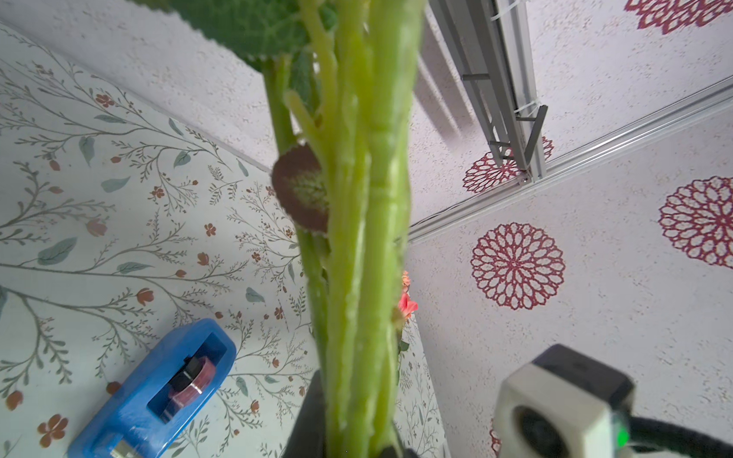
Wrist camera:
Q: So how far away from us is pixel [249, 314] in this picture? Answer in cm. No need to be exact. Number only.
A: 35
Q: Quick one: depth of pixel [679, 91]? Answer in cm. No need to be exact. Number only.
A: 60
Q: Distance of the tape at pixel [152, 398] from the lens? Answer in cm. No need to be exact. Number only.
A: 22
